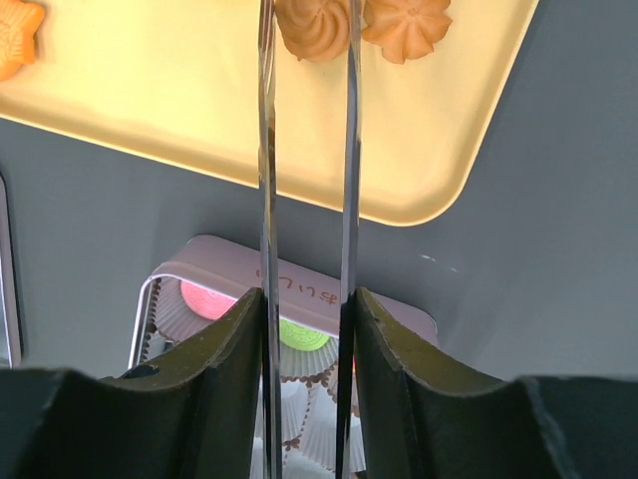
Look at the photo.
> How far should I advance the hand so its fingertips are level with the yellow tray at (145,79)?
approx. 13.8 centimetres
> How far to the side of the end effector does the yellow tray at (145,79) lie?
left: 9.7 centimetres
